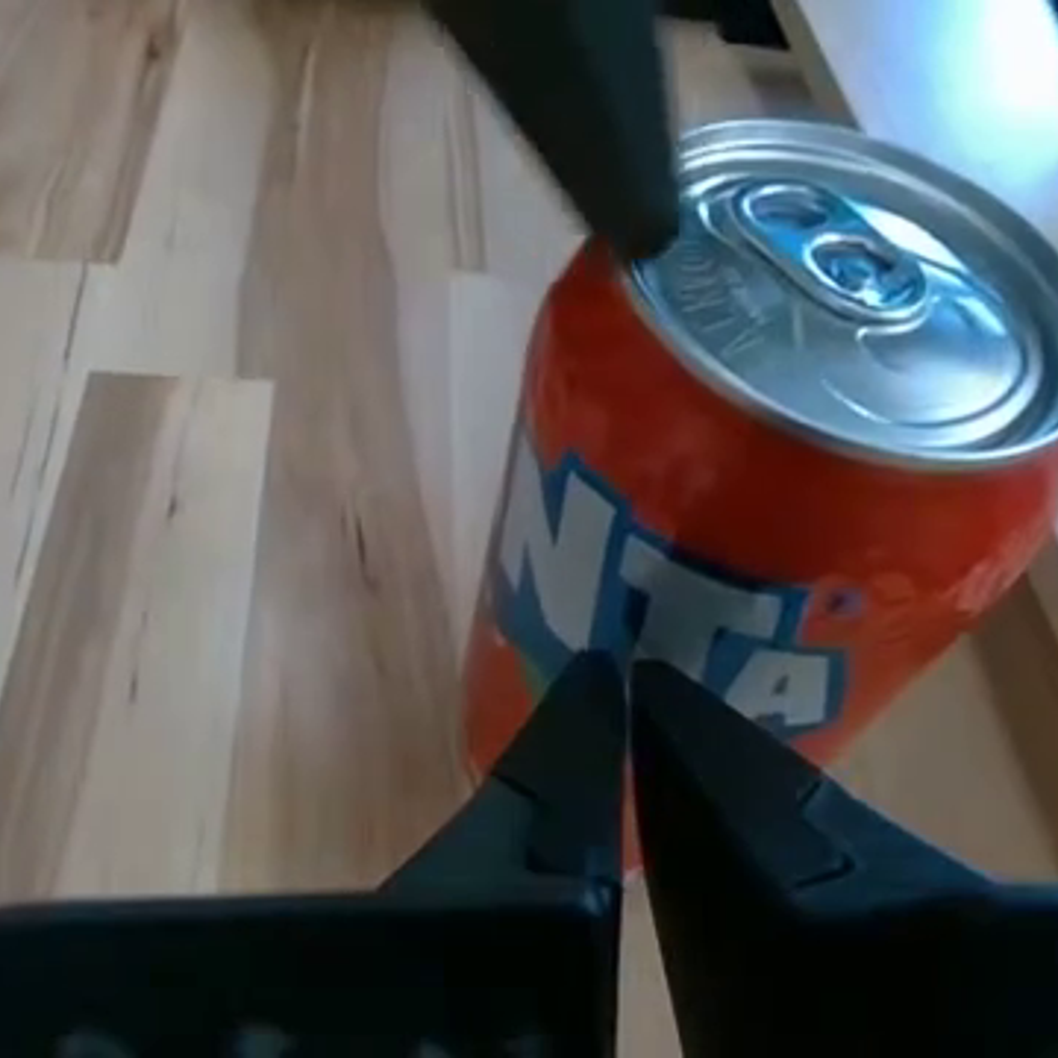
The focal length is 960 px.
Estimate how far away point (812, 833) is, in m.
0.07
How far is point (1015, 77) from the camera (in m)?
0.31
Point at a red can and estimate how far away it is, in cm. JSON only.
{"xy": [809, 395], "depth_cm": 9.0}
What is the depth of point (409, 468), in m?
0.23
